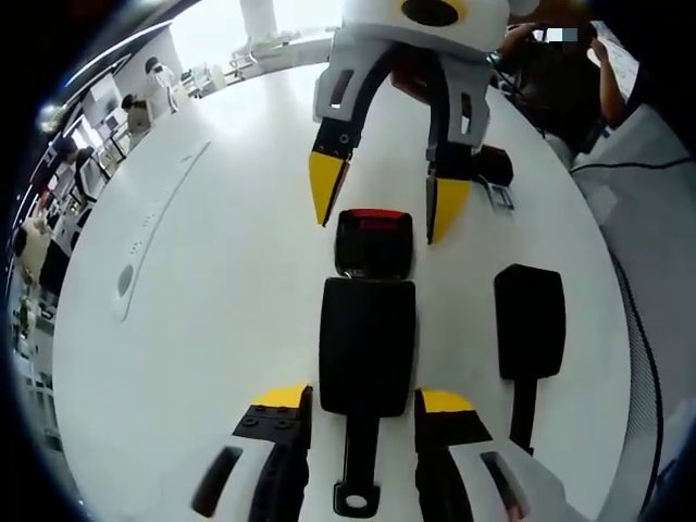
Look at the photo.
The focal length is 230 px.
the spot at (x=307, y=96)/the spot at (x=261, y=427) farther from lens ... The spot at (x=307, y=96).
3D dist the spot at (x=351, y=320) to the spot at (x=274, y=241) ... 9.8 centimeters.
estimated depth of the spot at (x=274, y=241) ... 17.1 centimeters.
